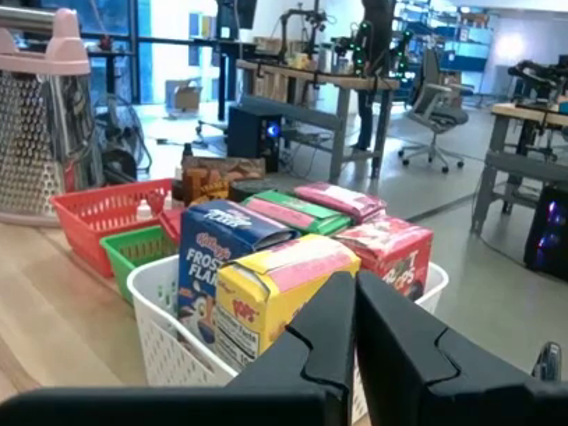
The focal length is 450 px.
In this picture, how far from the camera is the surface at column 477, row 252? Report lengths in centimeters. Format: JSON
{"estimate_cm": 211.0}

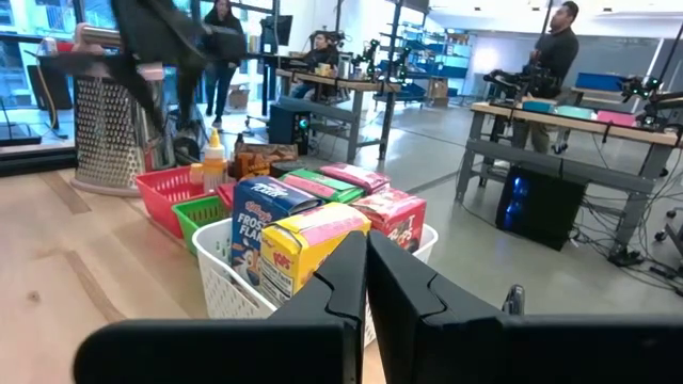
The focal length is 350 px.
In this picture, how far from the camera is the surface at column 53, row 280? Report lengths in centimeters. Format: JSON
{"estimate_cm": 34.2}

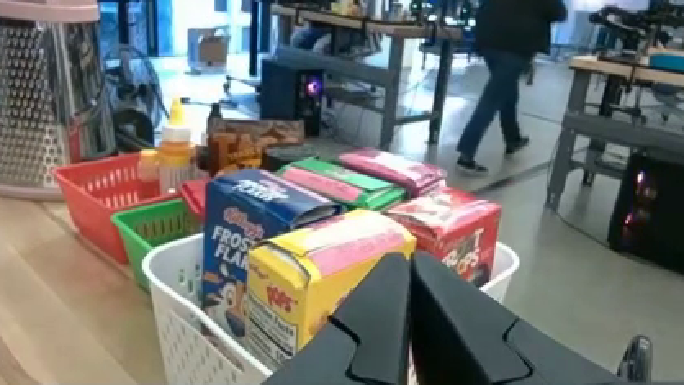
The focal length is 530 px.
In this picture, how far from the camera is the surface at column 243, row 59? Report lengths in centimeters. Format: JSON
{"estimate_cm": 383.8}

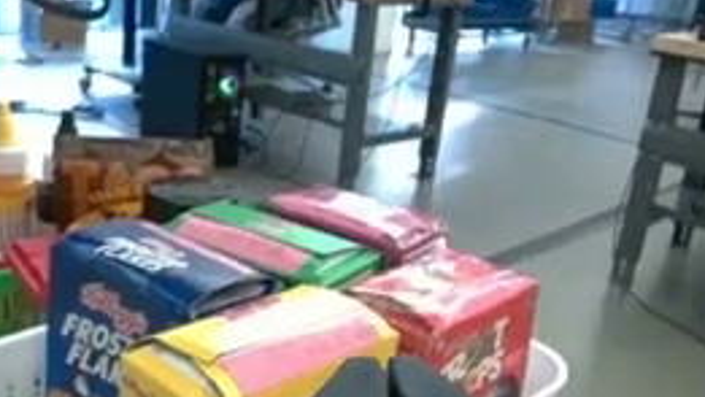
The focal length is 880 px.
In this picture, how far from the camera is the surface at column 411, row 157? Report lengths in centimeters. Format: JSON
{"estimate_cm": 306.1}

